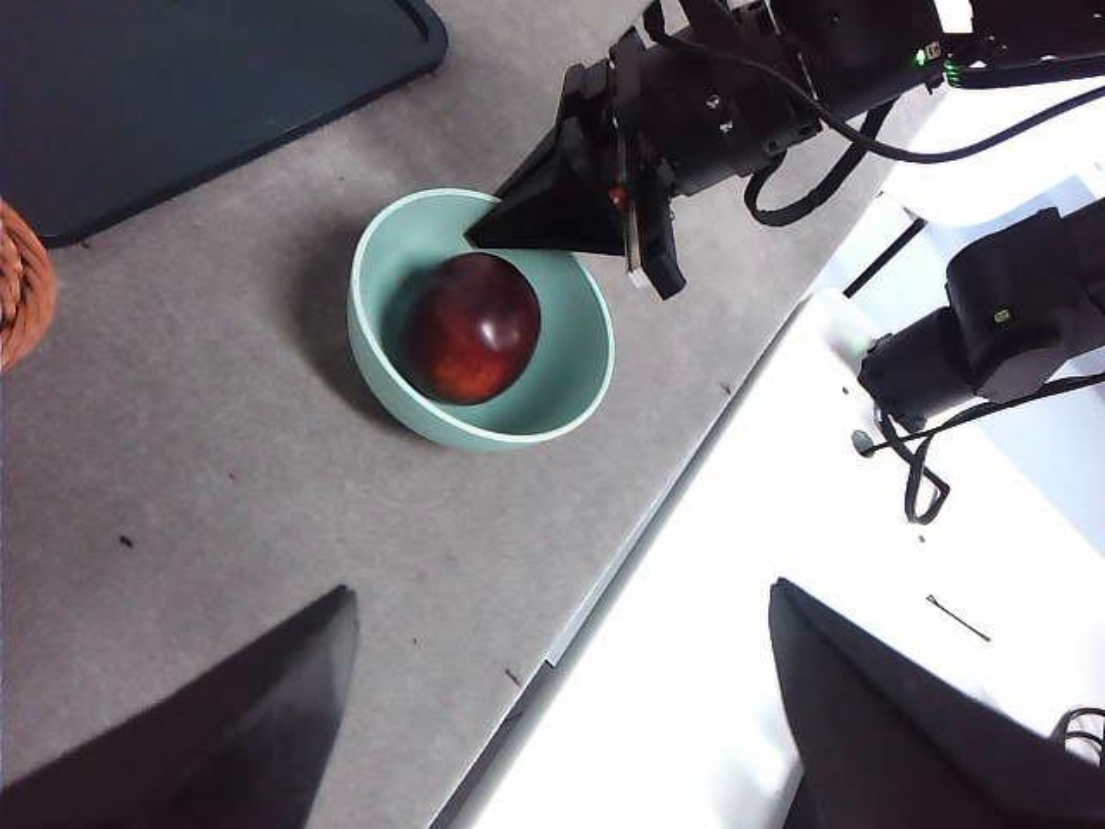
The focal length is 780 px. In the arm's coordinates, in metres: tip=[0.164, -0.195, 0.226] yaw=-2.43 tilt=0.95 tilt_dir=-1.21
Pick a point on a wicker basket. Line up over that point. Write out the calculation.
Wicker basket: pixel (28, 284)
Going straight down, the gripper lands at: (320, 753)
Gap right in the image ≈ -0.119 m
Gap up in the image ≈ 0.120 m
Image right, in the arm's axes = (cos(yaw), sin(yaw)) = (cos(-2.43), sin(-2.43)) = (-0.757, -0.653)
Image up, in the arm's axes = (-sin(yaw), cos(yaw)) = (0.653, -0.757)
Move = gap right * image right + gap up * image up = -0.119 * (-0.757, -0.653) + 0.120 * (0.653, -0.757) = (0.168, -0.013) m
Goal = tip + move = (0.164, -0.195) + (0.168, -0.013) = (0.332, -0.208) m
Length of the move = sqrt(0.168^2 + (-0.013)^2) = 0.169 m
Lined up before the move (within 0.02 m)? 0.169 >= 0.02, so no
